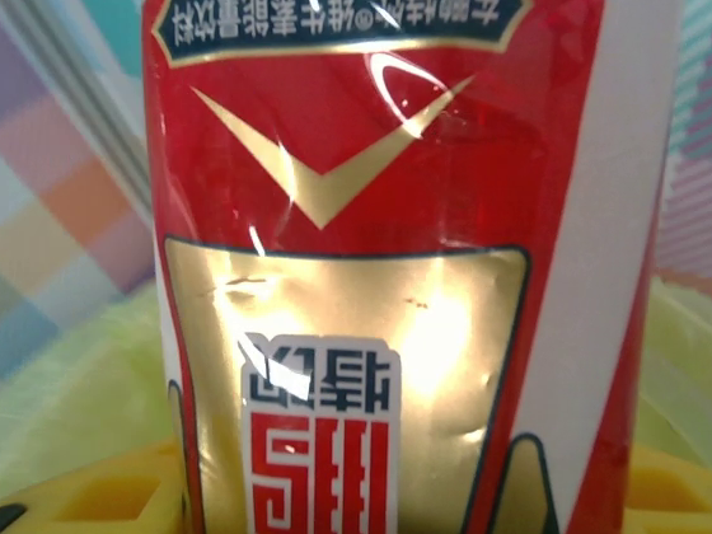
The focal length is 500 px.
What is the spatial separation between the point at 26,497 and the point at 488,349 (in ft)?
0.20

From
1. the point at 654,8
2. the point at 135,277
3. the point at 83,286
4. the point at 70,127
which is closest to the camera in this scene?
the point at 654,8

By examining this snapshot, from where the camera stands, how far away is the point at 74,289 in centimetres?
66.1

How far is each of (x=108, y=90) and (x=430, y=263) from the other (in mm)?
636

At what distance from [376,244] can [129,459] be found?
0.05 metres

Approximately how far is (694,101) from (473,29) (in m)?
0.25

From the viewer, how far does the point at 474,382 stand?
56 millimetres

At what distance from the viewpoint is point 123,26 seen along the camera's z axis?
47.1cm

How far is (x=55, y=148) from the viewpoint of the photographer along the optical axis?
59.0cm

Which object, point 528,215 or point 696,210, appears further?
point 696,210

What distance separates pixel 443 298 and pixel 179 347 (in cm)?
3.3

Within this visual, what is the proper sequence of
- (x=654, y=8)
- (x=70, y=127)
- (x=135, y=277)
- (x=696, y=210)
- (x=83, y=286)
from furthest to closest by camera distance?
1. (x=135, y=277)
2. (x=83, y=286)
3. (x=70, y=127)
4. (x=696, y=210)
5. (x=654, y=8)

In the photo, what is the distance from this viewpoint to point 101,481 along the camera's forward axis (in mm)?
70

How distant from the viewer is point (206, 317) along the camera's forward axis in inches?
2.36

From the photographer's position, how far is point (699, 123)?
0.25m

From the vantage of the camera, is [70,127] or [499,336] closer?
[499,336]

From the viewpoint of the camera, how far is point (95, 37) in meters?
0.51

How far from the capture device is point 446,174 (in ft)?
0.18

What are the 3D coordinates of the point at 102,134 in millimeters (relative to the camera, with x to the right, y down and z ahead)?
(-312, -163, 615)

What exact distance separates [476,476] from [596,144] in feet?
0.13

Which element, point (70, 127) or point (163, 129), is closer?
point (163, 129)

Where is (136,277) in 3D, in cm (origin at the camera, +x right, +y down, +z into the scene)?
(-31.9, 1.5, 73.3)

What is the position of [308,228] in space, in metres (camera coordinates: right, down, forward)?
(-0.005, -0.004, 0.057)
